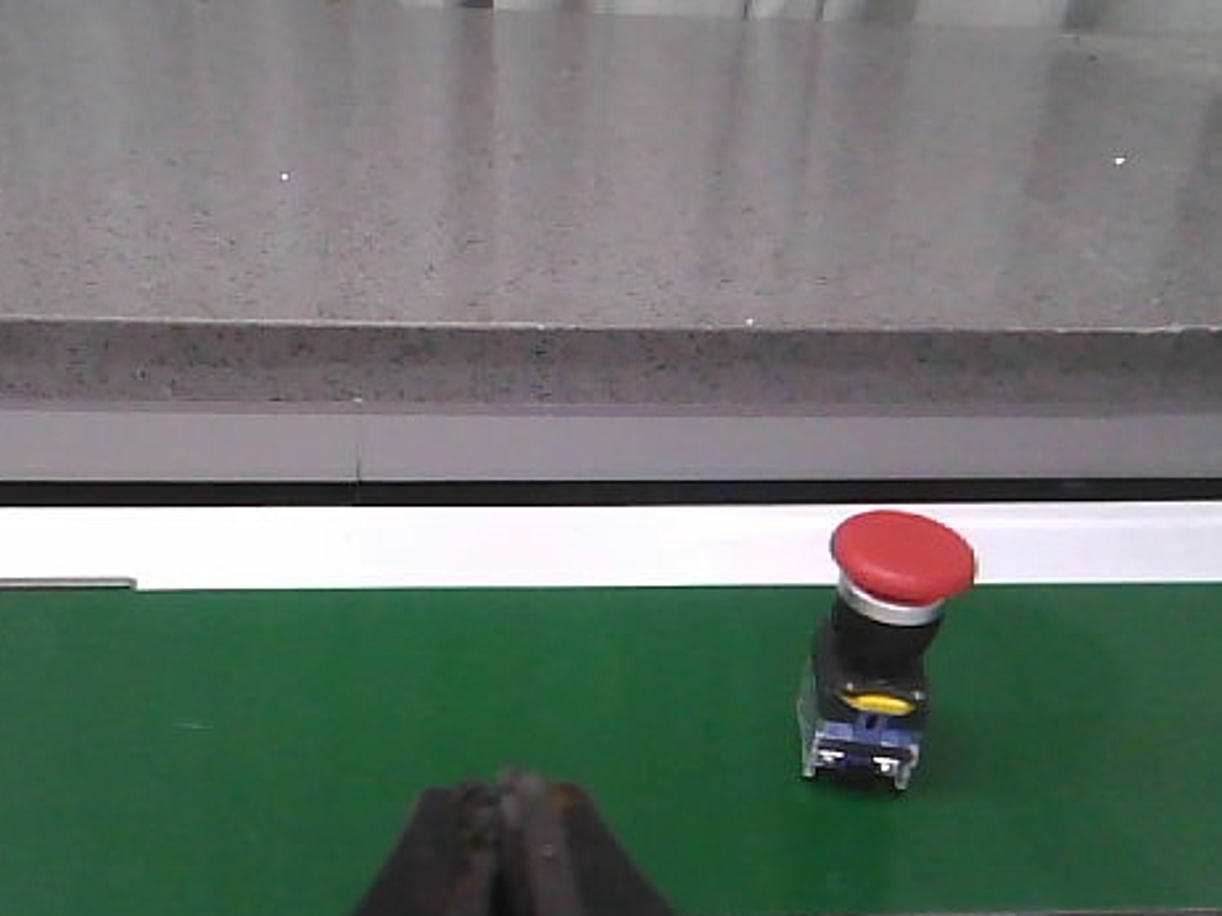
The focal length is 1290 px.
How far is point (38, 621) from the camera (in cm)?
42.2
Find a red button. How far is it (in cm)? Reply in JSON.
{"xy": [901, 555], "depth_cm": 35.1}
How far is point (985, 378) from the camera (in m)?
0.599
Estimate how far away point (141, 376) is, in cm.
56.5
